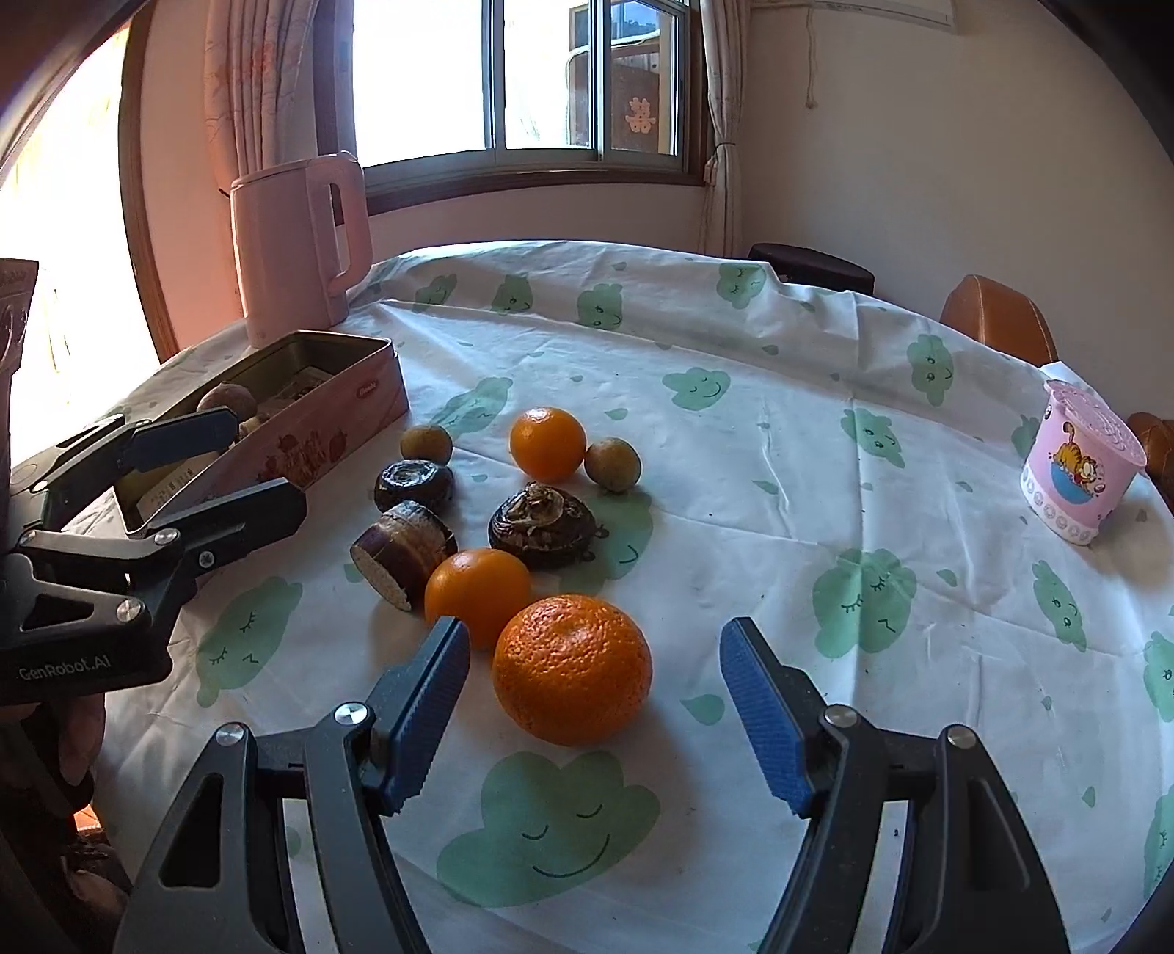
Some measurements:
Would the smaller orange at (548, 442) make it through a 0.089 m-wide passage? yes
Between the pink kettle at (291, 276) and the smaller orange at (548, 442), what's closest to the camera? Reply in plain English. Between the pink kettle at (291, 276) and the smaller orange at (548, 442), the one more in the foreground is the smaller orange.
